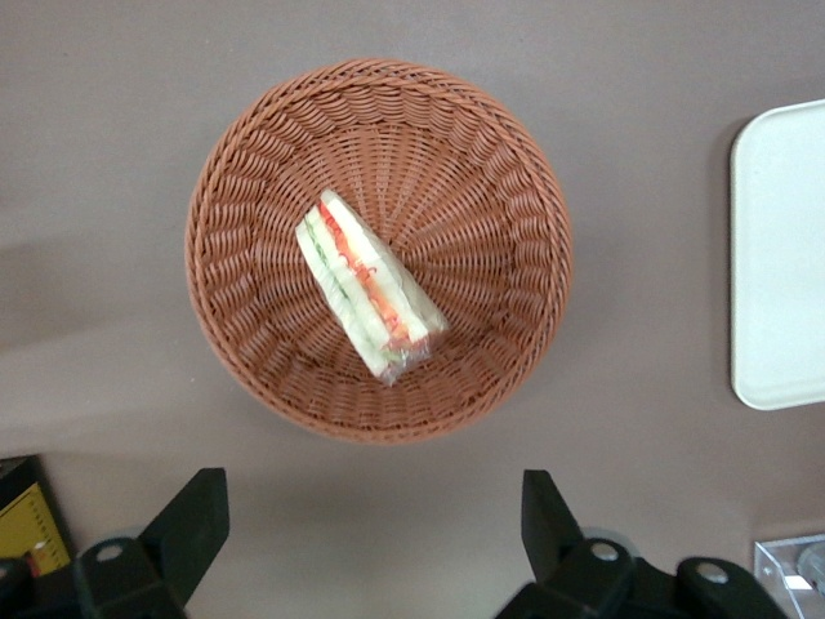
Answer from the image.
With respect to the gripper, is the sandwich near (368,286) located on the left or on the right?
Going by the photo, left.
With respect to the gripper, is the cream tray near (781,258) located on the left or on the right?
Going by the photo, right.
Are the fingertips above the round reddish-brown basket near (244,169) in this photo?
No.
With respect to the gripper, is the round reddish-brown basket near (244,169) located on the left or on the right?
Going by the photo, left.
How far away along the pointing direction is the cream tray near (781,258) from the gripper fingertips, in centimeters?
Around 27.9 cm forward.
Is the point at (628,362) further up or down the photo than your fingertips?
In the photo, the point at (628,362) appears further up.
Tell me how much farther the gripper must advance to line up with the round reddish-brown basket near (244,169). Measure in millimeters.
It's 231 mm.
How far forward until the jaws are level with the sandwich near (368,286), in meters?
The sandwich near (368,286) is 0.182 m ahead.
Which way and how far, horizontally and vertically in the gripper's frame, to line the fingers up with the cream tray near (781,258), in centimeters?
Move the gripper 33.1 cm right and 5.7 cm up.
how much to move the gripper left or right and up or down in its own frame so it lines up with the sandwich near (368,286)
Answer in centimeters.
The sideways and vertical offset from the gripper's axis to the sandwich near (368,286) is 1.9 cm left and 4.3 cm up.
